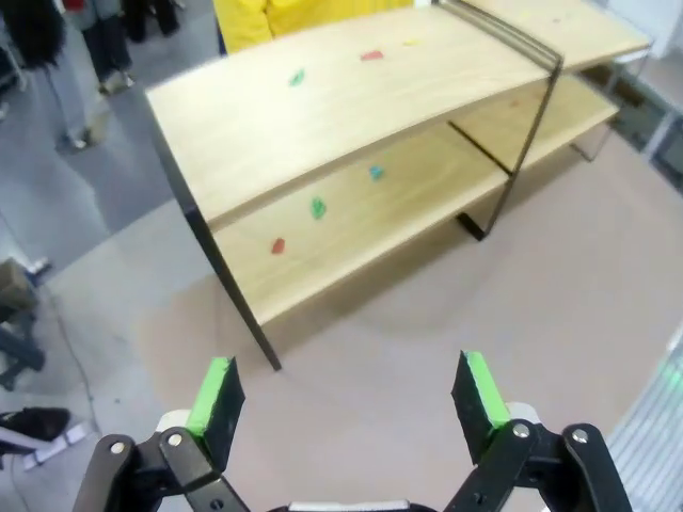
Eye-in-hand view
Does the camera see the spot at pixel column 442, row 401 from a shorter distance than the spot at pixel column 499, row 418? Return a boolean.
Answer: false
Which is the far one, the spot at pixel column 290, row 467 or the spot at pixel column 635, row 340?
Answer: spot at pixel column 635, row 340
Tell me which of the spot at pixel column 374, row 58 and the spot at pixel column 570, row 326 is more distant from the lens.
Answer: spot at pixel column 570, row 326
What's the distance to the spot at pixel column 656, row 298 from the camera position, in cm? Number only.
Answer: 58.0
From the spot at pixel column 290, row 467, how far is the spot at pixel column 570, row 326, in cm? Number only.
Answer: 48.9
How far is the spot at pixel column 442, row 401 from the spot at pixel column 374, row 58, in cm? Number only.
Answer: 44.7
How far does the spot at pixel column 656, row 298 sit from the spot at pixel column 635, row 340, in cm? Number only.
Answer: 12.5
